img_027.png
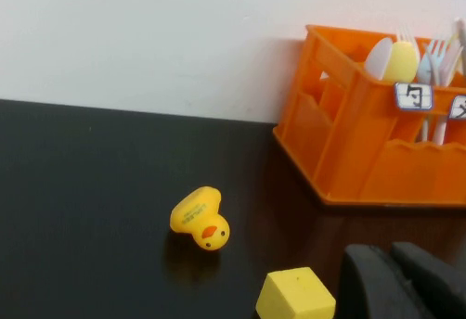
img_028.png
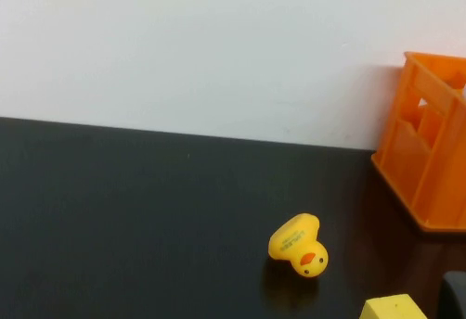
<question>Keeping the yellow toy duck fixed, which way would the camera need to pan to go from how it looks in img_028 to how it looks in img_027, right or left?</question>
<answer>right</answer>
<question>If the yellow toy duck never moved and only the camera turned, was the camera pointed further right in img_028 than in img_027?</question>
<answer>no</answer>
